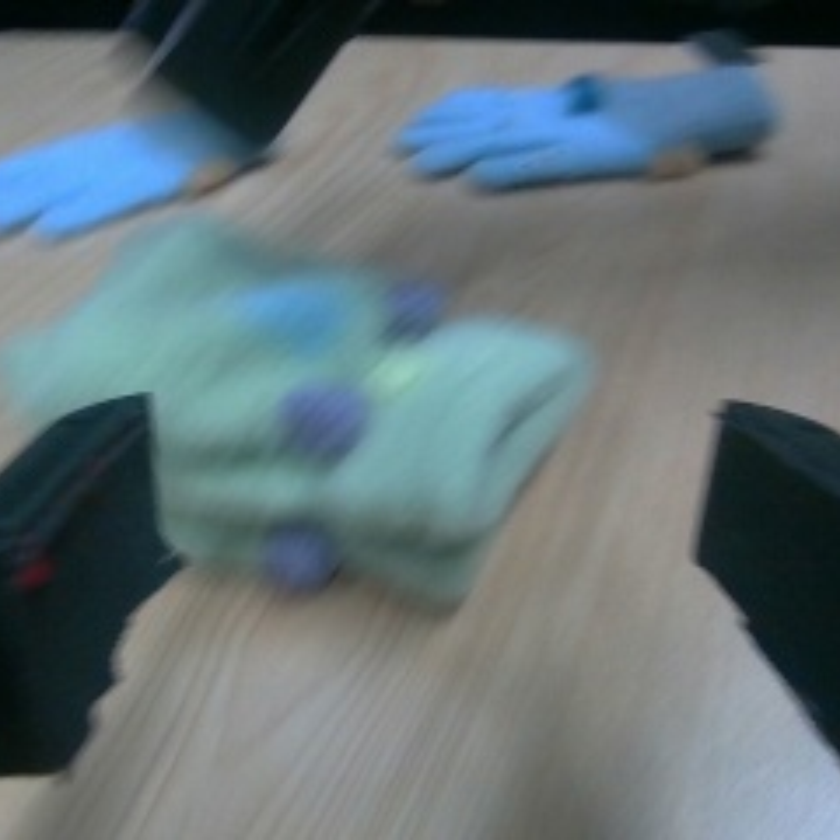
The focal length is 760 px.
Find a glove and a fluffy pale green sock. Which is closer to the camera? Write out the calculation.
Glove: pixel (586, 131), depth: about 28.5 cm
Fluffy pale green sock: pixel (358, 428), depth: about 15.1 cm
Comparison: 15.1 < 28.5
Closer to the camera: fluffy pale green sock
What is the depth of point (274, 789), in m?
0.13
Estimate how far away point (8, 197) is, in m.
0.31
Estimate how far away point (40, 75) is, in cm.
46.0
